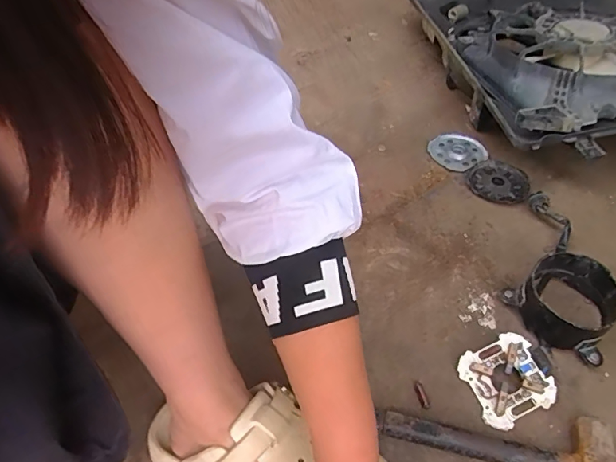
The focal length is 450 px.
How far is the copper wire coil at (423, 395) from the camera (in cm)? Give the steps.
Edge pixels: (416, 380), (427, 409)
Real size ≈ 3.5 cm
Apparent size = √((427 − 416)² + (409 − 380)²) = 31 px
Depth = focal length × real size ÷ apparent size = 450 × 3.5 ÷ 31 = 50.8 cm
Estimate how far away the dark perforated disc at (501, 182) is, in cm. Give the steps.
Edge pixels: (467, 170), (529, 194)
Real size ≈ 11.5 cm
Apparent size = √((529 − 467)² + (194 − 170)²) = 66 px
Depth = focal length × real size ÷ apparent size = 450 × 11.5 ÷ 66 = 78.4 cm
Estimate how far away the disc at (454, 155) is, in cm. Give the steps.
Edge pixels: (427, 153), (488, 153)
Real size ≈ 11.3 cm
Apparent size = 488 − 427 = 61 px
Depth = focal length × real size ÷ apparent size = 450 × 11.3 ÷ 61 = 83.4 cm
